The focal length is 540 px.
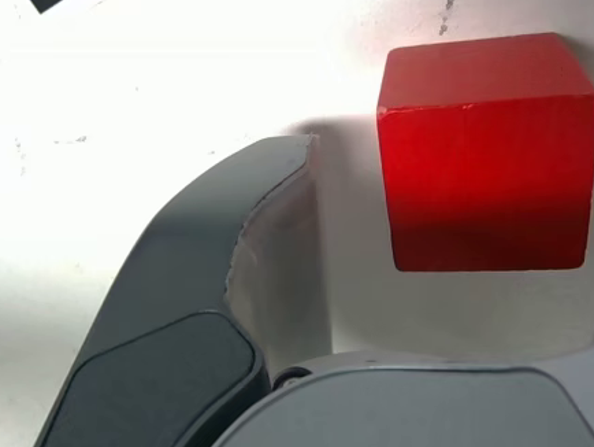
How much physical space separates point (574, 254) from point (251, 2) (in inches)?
3.76

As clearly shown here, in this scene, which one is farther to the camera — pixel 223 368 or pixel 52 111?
pixel 52 111

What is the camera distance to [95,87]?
0.506 ft

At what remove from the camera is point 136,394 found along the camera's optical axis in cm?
6.8

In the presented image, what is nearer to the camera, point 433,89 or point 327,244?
point 433,89

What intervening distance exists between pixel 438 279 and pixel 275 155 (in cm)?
8.4

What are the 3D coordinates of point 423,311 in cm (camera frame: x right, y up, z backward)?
(4.2, -2.9, -17.9)

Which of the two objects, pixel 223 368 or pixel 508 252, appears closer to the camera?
pixel 223 368

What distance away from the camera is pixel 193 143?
15.9 cm

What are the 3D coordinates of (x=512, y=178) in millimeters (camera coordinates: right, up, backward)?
(42, 9, -101)

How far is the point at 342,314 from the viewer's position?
0.614 ft

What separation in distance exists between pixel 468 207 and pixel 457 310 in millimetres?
78

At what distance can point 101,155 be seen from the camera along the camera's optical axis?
16.8 cm

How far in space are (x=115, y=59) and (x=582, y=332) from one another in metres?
0.167

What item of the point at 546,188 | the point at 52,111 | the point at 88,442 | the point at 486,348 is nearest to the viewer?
the point at 88,442

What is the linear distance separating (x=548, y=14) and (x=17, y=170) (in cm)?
16.5

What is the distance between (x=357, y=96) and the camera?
0.141m

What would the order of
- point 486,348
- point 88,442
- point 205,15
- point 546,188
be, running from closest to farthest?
point 88,442 → point 546,188 → point 205,15 → point 486,348

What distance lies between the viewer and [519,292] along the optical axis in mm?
167

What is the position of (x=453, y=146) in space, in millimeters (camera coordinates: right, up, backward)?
(30, 15, -101)

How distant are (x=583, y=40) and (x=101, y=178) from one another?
0.144 meters

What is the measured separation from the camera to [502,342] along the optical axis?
0.592 ft

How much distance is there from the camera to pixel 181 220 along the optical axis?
0.095 metres
